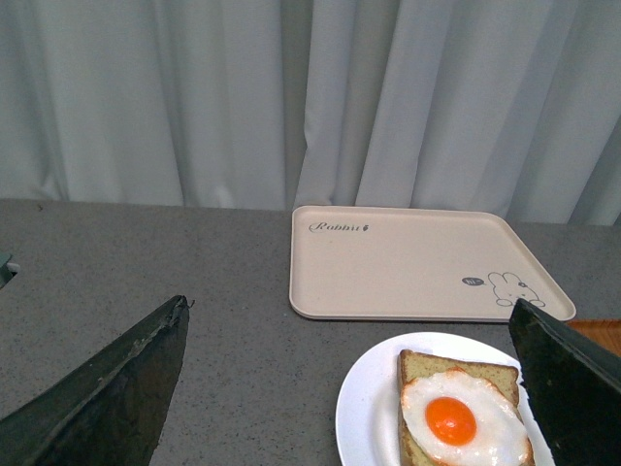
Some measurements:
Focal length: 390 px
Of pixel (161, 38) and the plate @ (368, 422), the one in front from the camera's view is the plate @ (368, 422).
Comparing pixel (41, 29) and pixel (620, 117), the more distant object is pixel (620, 117).
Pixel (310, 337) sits 44.9 cm from the camera.
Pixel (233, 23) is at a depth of 52.2 cm.
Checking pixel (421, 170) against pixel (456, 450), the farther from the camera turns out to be pixel (421, 170).
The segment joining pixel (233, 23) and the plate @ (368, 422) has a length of 51.4 cm.
